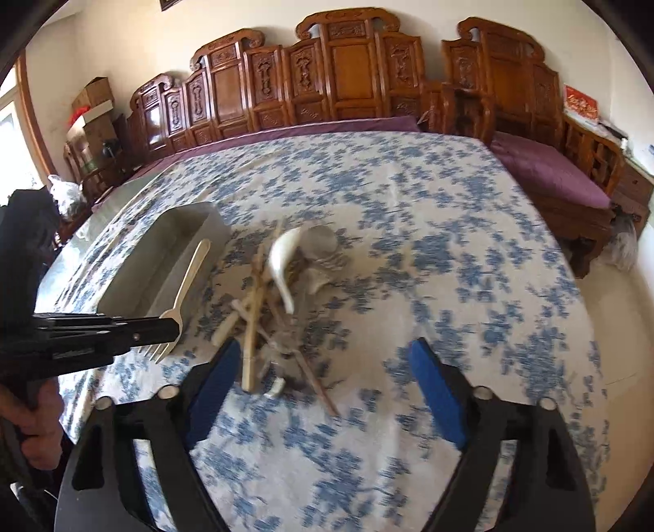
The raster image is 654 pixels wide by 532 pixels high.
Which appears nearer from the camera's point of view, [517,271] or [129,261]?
[517,271]

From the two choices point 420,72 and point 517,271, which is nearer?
point 517,271

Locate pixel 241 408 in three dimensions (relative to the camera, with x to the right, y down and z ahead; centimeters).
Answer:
(-7.0, 11.0, 18.2)

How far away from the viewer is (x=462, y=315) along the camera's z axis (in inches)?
8.25

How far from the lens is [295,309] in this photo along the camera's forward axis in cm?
24.3

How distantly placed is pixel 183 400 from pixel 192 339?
0.195m

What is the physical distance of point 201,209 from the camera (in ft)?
1.084

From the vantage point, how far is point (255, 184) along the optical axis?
1.466 feet

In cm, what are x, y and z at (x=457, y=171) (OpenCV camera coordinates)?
(24.4, -19.3, 38.9)

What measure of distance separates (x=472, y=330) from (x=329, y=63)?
132.1 centimetres

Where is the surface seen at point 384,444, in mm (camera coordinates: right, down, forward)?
(43, 122, 150)

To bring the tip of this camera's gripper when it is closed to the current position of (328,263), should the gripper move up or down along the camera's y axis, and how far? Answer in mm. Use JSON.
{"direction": "up", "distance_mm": 50}

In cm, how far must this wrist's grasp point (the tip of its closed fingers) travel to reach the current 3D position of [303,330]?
10.0

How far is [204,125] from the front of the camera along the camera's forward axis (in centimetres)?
123.2

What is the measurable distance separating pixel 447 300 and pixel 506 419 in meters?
0.182

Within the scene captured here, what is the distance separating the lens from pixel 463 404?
6.5cm

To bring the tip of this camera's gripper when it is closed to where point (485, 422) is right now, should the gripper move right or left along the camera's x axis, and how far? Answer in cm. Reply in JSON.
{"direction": "right", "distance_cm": 4.7}

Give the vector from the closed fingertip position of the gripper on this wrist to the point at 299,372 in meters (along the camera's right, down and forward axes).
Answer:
(-0.023, 0.043, 0.069)

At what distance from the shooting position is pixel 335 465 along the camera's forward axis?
0.144 meters

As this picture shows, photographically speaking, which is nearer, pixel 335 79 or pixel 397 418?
pixel 397 418

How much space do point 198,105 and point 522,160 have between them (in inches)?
67.27

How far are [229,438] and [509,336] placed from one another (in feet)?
0.861

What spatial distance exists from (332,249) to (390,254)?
0.216 feet

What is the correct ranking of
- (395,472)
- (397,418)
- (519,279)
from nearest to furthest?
(395,472) → (397,418) → (519,279)

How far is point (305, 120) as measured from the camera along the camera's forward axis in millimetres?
1133

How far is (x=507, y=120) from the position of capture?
0.824 meters

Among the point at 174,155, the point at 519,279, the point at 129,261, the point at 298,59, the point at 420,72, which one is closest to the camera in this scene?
the point at 519,279
